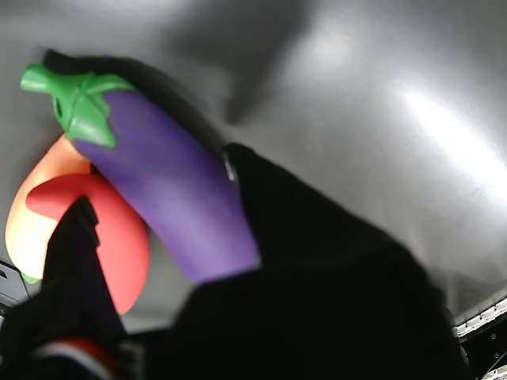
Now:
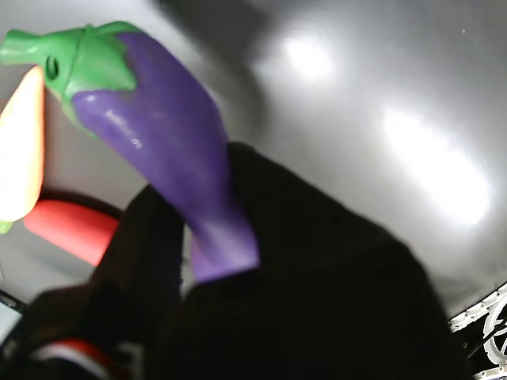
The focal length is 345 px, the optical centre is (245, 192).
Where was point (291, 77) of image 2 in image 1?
[356, 117]
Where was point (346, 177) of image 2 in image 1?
[400, 211]
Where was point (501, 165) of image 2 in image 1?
out of view
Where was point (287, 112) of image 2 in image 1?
[348, 154]
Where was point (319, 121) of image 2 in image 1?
[381, 162]
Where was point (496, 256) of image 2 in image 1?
out of view
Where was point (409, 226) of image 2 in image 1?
[451, 246]
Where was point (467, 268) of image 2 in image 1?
[497, 272]
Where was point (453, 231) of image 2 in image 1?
[490, 245]
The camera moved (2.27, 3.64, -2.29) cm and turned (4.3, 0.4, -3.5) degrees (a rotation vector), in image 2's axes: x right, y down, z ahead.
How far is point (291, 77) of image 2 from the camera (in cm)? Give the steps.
Match in image 1: (356, 117)
Lens distortion: too large to triangulate
Depth by eye ≈ 15.0 cm
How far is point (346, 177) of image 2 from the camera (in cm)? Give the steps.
Match in image 1: (400, 211)
Lens distortion: too large to triangulate
Depth by eye ≈ 19.1 cm
